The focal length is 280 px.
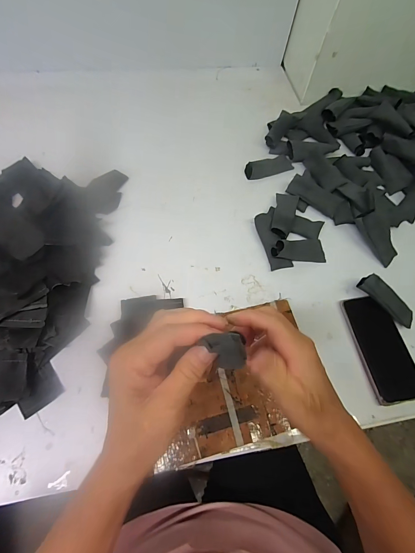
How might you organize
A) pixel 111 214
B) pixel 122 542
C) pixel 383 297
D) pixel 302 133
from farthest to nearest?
pixel 302 133, pixel 111 214, pixel 383 297, pixel 122 542

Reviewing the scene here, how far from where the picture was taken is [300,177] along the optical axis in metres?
0.554

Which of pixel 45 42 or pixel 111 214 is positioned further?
pixel 45 42

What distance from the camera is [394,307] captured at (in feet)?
1.468

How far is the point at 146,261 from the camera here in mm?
478

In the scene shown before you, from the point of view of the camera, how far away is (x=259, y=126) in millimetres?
632

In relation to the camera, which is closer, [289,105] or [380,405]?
[380,405]

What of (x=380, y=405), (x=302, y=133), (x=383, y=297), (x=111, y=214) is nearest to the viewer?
(x=380, y=405)

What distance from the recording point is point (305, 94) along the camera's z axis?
2.242 feet

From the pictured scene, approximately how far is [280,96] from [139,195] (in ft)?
1.517

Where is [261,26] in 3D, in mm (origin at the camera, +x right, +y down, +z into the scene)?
(138, -638, 706)

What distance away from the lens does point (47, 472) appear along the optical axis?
0.343 m

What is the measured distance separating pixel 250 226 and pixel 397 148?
367mm

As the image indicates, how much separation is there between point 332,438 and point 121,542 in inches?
11.47

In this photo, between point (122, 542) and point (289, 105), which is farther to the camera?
point (289, 105)

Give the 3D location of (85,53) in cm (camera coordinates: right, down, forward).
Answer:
(-30.2, -54.9, 68.2)

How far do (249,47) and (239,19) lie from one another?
0.062 meters

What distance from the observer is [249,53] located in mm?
746

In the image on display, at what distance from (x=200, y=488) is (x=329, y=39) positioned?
90.4 centimetres

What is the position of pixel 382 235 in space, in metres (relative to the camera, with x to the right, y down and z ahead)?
(0.314, -0.074, 0.496)

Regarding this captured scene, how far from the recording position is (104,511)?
0.607 feet

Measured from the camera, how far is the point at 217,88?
0.692m

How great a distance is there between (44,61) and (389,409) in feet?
3.313
